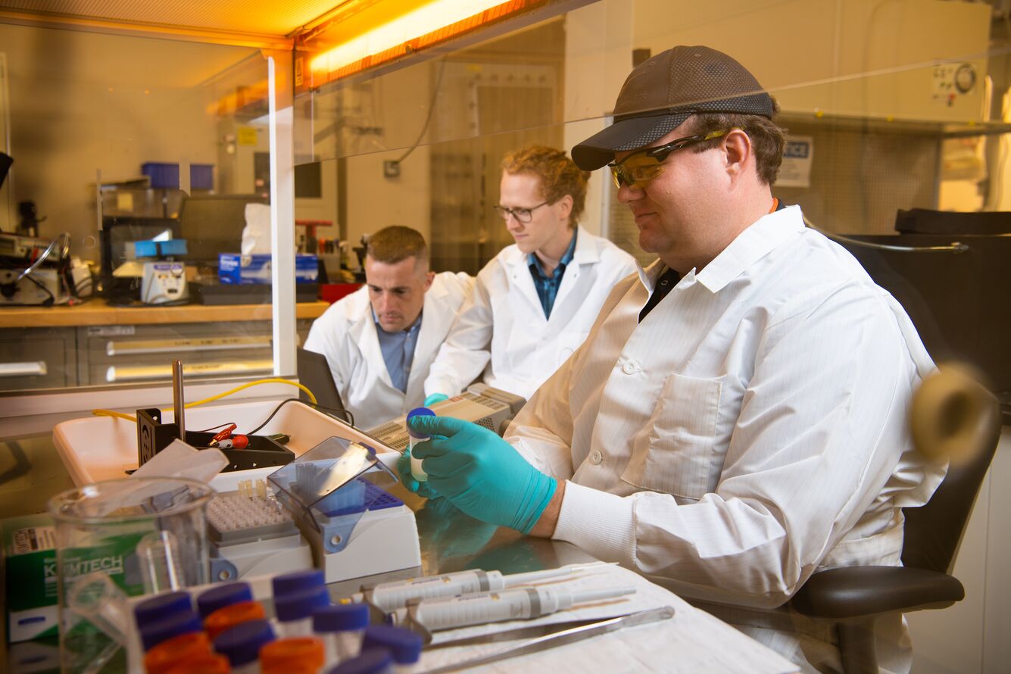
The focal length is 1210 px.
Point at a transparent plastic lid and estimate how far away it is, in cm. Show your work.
Location: (332, 482)
Edges: (277, 493), (389, 470)
Size in pixels = √((389 − 277)² + (493 − 470)²) = 114 px
Real size ≈ 12.6 cm
Distance from the camera = focal length × real size / size in pixels = 1210 × 12.6 / 114 = 133.7 cm
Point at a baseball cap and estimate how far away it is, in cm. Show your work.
Location: (673, 100)
Edges: (572, 148), (746, 70)
Size in pixels = √((746 − 572)² + (148 − 70)²) = 191 px
Real size ≈ 22.4 cm
Distance from the camera = focal length × real size / size in pixels = 1210 × 22.4 / 191 = 141.9 cm
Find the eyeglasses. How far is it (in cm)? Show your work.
Location: (653, 160)
Edges: (614, 178), (730, 129)
Size in pixels = √((730 − 614)² + (178 − 129)²) = 126 px
Real size ≈ 17.0 cm
Distance from the camera = focal length × real size / size in pixels = 1210 × 17.0 / 126 = 163.3 cm
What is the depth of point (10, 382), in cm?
217.2
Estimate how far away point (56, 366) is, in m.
2.247
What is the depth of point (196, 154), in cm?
238.0
